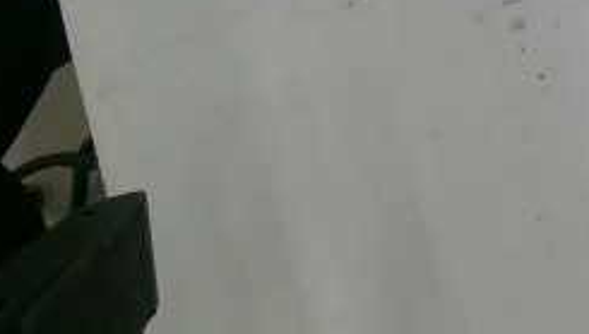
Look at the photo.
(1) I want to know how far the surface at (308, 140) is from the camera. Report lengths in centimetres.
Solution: 21.7 centimetres from the camera.
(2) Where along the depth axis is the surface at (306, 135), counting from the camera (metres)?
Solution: It's roughly 0.218 metres from the lens.
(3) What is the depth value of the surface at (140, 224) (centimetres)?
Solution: Roughly 9.5 centimetres.
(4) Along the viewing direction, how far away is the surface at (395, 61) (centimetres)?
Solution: The surface at (395, 61) sits about 21.4 centimetres away.
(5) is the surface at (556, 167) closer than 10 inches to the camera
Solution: Yes
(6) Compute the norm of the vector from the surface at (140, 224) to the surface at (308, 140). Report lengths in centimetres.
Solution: Around 12.9 centimetres.
